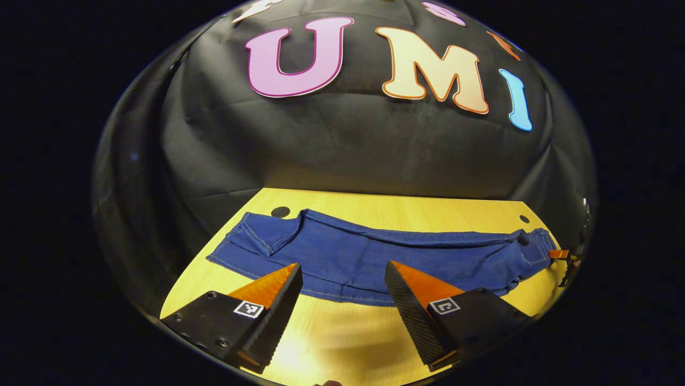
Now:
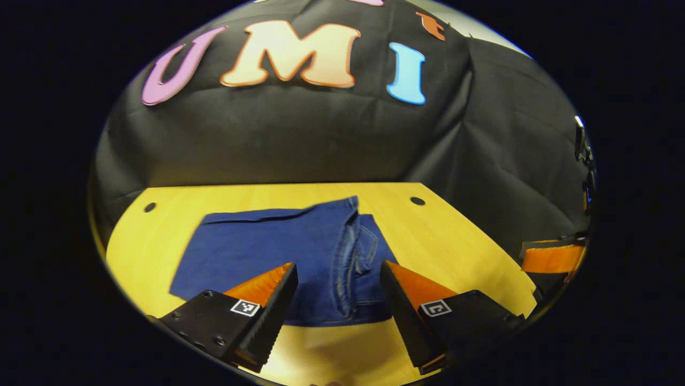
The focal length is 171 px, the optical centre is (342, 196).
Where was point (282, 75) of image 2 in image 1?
[439, 95]
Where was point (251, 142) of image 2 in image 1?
[409, 156]
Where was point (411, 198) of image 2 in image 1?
[520, 216]
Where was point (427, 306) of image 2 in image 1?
on the gripper
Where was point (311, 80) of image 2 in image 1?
[460, 104]
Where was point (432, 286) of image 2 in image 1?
on the gripper
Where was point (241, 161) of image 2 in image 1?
[395, 172]
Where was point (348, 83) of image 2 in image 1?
[485, 110]
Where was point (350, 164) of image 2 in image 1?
[481, 183]
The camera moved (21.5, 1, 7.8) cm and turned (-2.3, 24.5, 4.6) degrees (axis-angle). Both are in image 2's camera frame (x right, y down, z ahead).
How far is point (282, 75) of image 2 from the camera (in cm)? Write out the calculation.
Same point in image 1: (439, 95)
Lens distortion: too large to triangulate
Depth by eye ≈ 29.9 cm
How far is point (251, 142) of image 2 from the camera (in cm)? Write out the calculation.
Same point in image 1: (409, 156)
Lens distortion: too large to triangulate
Depth by eye ≈ 38.2 cm
